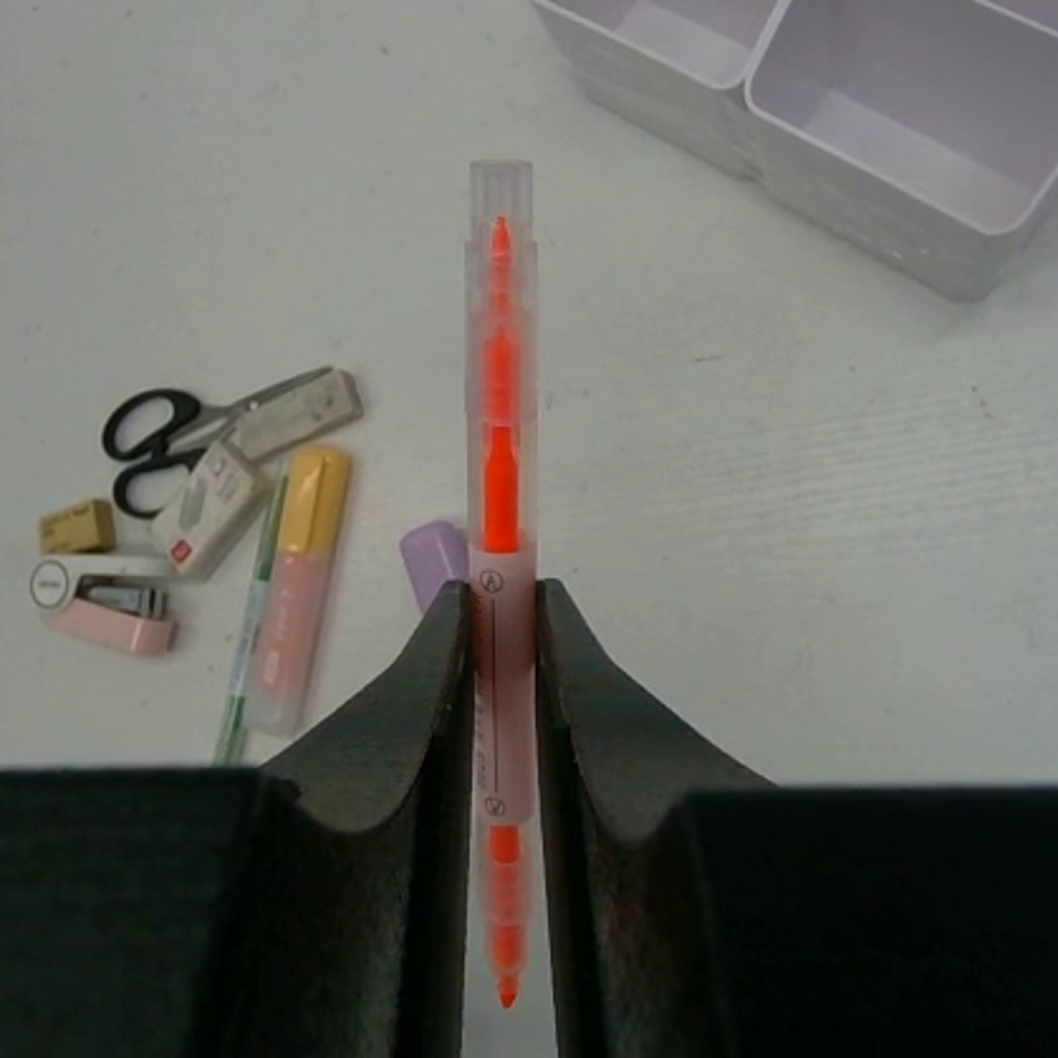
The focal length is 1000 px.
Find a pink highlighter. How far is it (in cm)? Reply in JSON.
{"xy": [319, 475], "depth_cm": 40.2}
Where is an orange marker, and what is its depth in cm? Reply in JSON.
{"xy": [491, 337], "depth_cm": 12.8}
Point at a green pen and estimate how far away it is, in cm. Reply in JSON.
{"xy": [233, 736], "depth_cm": 41.2}
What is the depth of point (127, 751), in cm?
43.0
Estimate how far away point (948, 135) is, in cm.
34.7
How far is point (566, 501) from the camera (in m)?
0.383
